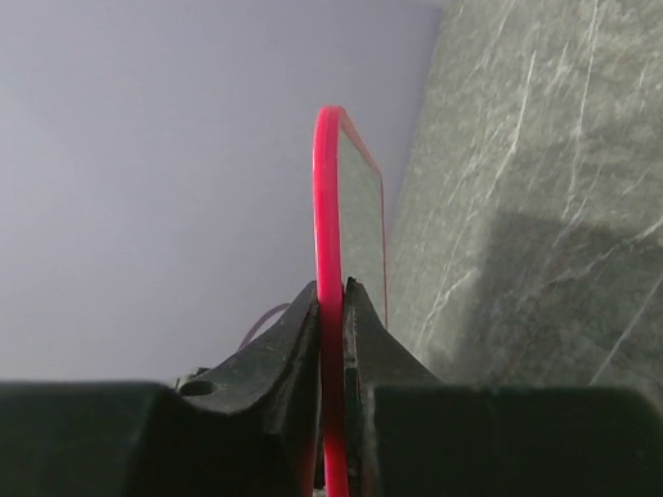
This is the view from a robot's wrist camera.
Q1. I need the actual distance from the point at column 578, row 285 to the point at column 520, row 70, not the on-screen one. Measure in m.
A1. They're about 0.267 m apart.

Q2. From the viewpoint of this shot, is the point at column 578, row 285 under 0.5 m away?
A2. Yes

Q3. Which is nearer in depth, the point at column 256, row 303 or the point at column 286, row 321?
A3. Closer: the point at column 286, row 321

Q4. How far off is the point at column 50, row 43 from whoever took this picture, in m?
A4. 0.888 m.

